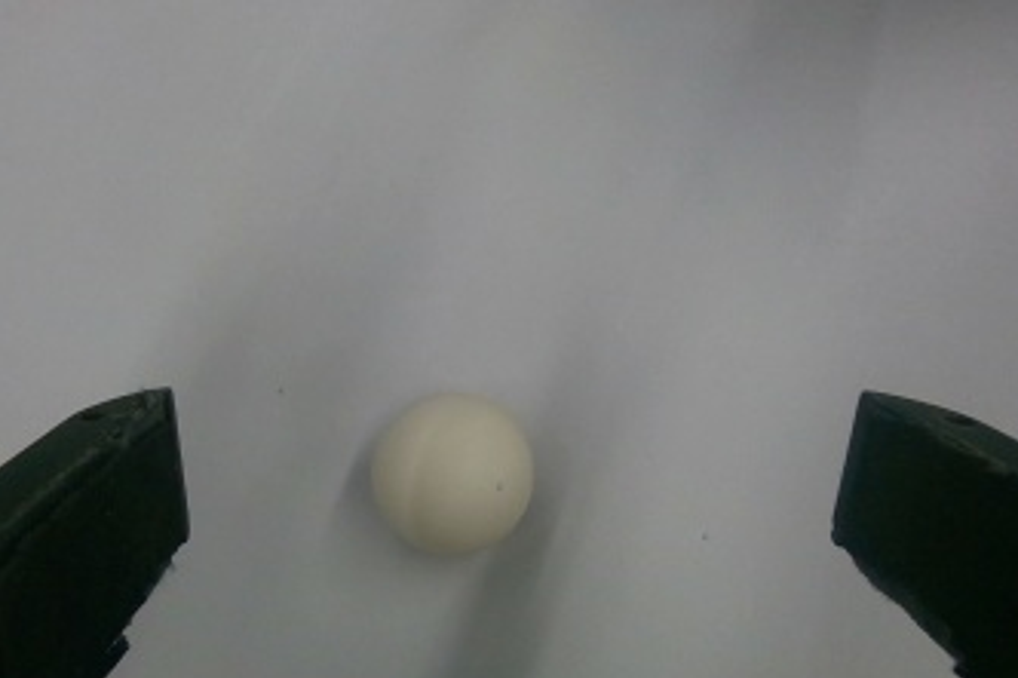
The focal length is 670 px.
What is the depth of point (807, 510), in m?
0.176
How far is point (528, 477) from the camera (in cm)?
15.9
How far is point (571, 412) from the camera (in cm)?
18.9
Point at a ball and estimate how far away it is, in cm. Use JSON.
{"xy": [452, 470], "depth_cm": 14.7}
